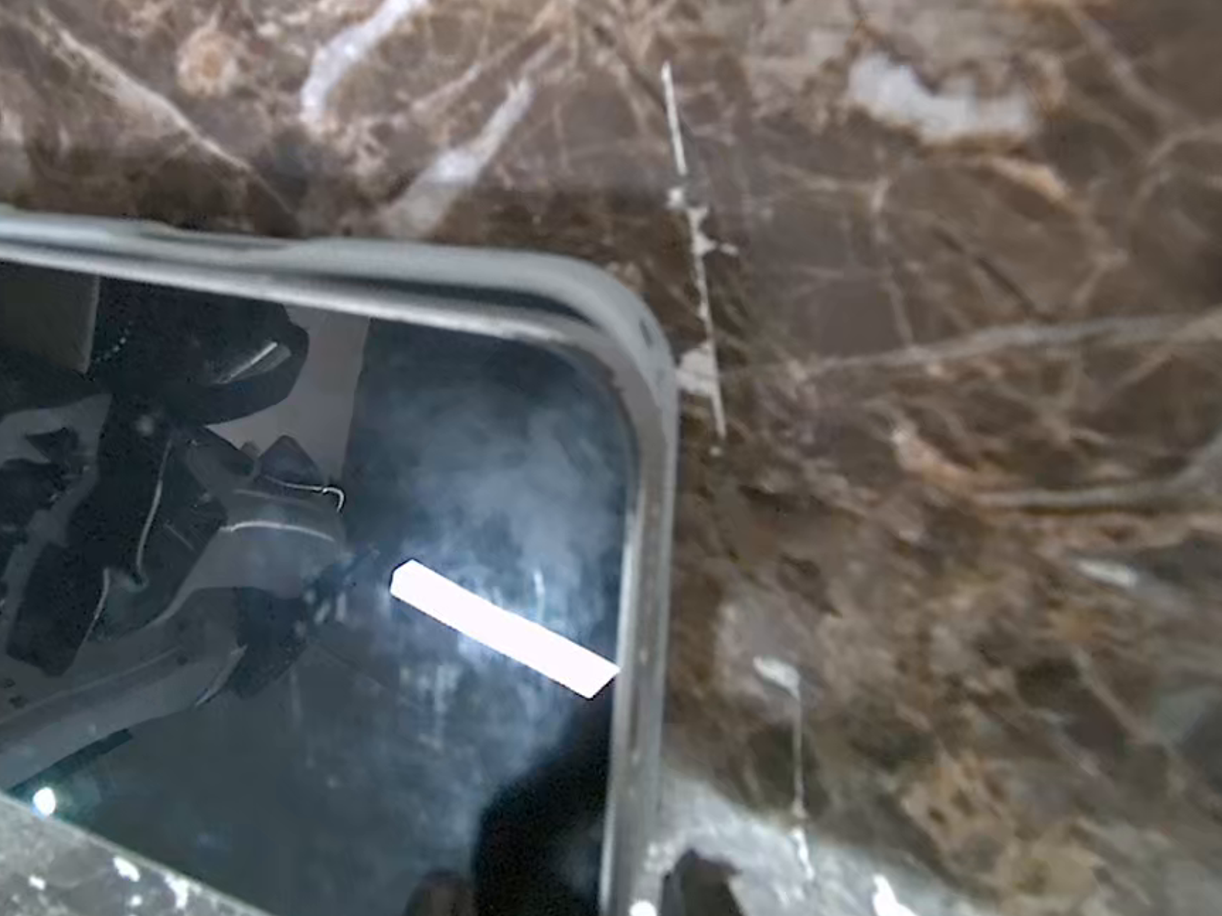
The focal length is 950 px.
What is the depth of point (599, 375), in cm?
8.5
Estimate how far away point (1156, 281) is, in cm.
8.1
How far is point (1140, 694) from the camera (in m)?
0.089
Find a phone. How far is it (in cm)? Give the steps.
Location: (197, 527)
Edges: (129, 850), (185, 234)
Apparent size = √((185 − 129)² + (850 − 234)²) = 619 px
Actual size ≈ 7.5 cm
Depth = focal length × actual size / apparent size = 950 × 7.5 / 619 = 11.5 cm
